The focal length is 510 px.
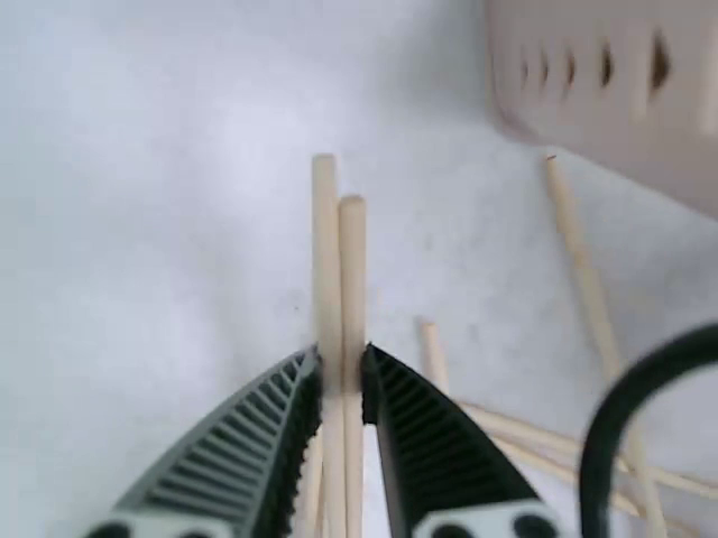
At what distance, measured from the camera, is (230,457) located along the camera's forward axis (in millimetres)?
92

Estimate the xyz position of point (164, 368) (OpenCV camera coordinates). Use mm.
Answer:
(-79, 41, 203)

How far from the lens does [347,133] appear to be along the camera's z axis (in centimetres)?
16.7

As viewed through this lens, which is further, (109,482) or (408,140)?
(109,482)

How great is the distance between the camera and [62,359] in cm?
20.2

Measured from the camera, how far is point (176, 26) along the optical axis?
15.5cm

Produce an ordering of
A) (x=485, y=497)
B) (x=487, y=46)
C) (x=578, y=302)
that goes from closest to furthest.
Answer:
1. (x=485, y=497)
2. (x=487, y=46)
3. (x=578, y=302)

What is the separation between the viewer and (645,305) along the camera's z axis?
0.189 meters

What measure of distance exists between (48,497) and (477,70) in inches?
9.99

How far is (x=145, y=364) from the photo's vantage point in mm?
203

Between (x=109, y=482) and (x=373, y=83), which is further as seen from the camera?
(x=109, y=482)

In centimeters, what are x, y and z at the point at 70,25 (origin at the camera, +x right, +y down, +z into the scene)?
(-8.9, -7.4, 15.5)

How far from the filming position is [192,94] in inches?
6.41

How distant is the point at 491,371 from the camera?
0.201 m

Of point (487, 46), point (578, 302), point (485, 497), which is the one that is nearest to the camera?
point (485, 497)

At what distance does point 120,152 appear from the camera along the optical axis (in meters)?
0.171

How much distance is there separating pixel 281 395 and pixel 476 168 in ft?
0.337

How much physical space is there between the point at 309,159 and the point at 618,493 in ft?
0.640

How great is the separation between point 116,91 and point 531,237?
147 mm

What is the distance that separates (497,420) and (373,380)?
112 mm

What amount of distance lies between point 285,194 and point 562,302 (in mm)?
109

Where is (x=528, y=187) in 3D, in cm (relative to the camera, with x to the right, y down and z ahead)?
(5.7, -2.7, 17.2)

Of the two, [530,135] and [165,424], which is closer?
[530,135]
